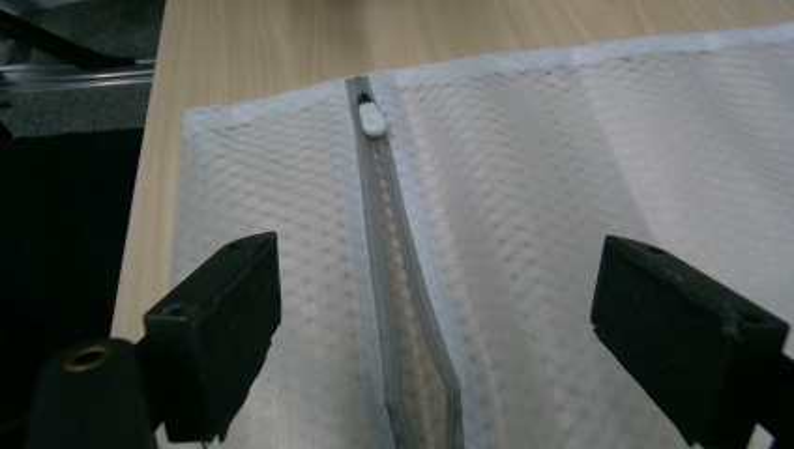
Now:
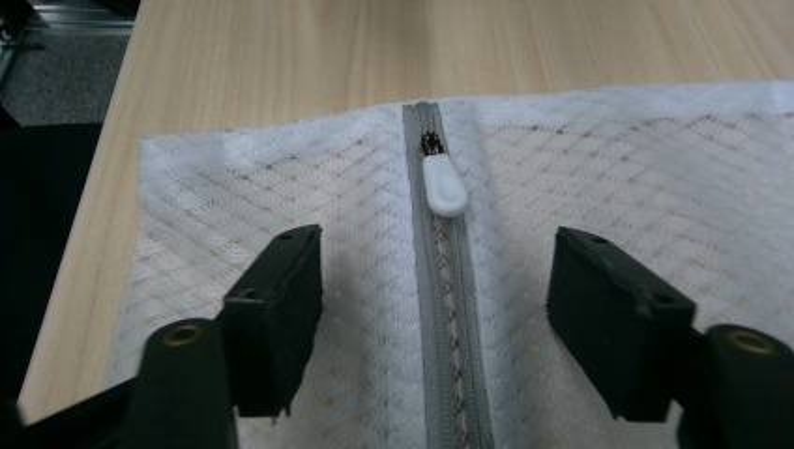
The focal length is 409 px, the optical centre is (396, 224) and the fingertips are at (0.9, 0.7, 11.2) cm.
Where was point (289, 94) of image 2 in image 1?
[271, 79]
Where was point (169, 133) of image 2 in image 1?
[195, 109]
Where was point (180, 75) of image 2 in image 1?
[196, 74]
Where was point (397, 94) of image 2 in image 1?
[342, 74]
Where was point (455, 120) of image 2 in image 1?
[379, 84]
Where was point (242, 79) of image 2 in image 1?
[239, 74]
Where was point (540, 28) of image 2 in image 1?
[434, 29]
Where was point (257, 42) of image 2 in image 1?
[246, 49]
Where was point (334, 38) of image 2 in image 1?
[298, 43]
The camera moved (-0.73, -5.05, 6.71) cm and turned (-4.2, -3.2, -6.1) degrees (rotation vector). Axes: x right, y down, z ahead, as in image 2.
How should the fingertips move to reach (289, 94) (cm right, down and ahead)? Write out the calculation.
Same point in image 1: (271, 79)
Lens distortion: small
Without the rotation = (271, 79) rotated by (4.2, 3.2, 6.1) degrees = (310, 35)
Parallax in y = 35 - 94 = -59 px
Pixels from centre = 35 - 224 = -189 px
Depth = (focal length * move down - pixels from centre * move ahead) / parallax = (409 * (-5.05) - (-189) * 6.71) / (-59) = (-2065.45 - (-1268.19)) / (-59) = -797.26 / (-59) = 13.5 cm
Right of the camera = (x - centre x) * depth / focal length = (289 - 396) * 13.5 / 409 = -3.5 cm
Down from the camera = (y - centre y) * depth / focal length = (94 - 224) * 13.5 / 409 = -4.3 cm
Offset = (right, down, depth) - fingertips = (-3.5, -4.3, 13.5) - (0.9, 0.7, 11.2) = (-4.4, -5.0, 2.3) cm
Is that point where the fingertips would close? no
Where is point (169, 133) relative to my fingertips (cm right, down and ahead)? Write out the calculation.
Same point in image 1: (195, 109)
Lens distortion: small
Without the rotation = (195, 109) rotated by (4.2, 3.2, 6.1) degrees = (233, 60)
Parallax in y = 60 - 133 = -73 px
Pixels from centre = 60 - 224 = -164 px
Depth = (focal length * move down - pixels from centre * move ahead) / parallax = (409 * (-5.05) - (-164) * 6.71) / (-73) = (-2065.45 - (-1100.44)) / (-73) = -965.01 / (-73) = 13.2 cm
Right of the camera = (x - centre x) * depth / focal length = (169 - 396) * 13.2 / 409 = -7.3 cm
Down from the camera = (y - centre y) * depth / focal length = (133 - 224) * 13.2 / 409 = -2.9 cm
Offset = (right, down, depth) - fingertips = (-7.3, -2.9, 13.2) - (0.9, 0.7, 11.2) = (-8.2, -3.6, 2.0) cm
Is that point where the fingertips would close? no
